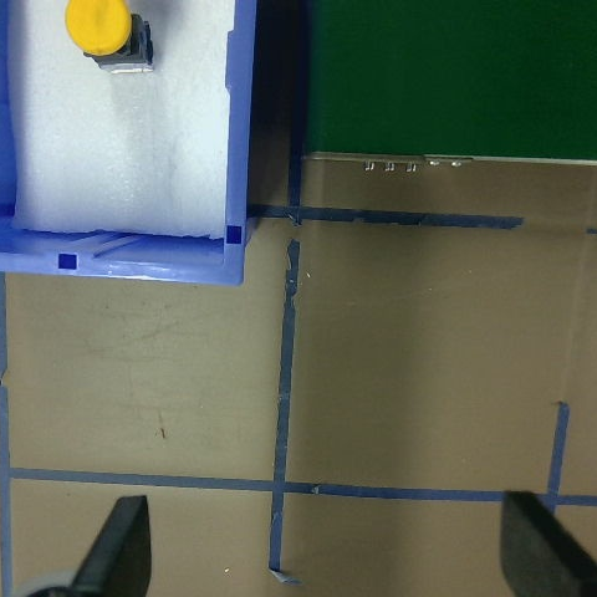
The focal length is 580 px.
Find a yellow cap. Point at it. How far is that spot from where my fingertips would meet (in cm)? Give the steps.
Where the fingertips would meet: pixel (320, 507), depth ≈ 16.0 cm
Yellow cap: pixel (100, 24), depth ≈ 34.4 cm
Forward = object depth - fingertip depth = 34.4 - 16.0 = 18.4 cm
Right of the fingertips ≈ -11.7 cm
Down from the fingertips ≈ -22.3 cm
Distance = sqrt(forward^2 + right^2 + down^2) = sqrt(18.4^2 + (-11.7)^2 + (-22.3)^2) = 31.2 cm
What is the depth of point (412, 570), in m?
0.525
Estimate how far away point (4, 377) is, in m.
0.494
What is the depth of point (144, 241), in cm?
41.5
